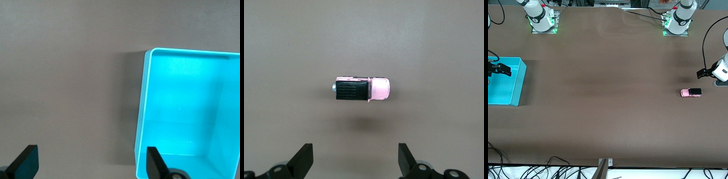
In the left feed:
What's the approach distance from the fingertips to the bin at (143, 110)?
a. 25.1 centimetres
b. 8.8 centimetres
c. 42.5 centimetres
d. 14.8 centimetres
a

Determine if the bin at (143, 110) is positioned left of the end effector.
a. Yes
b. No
b

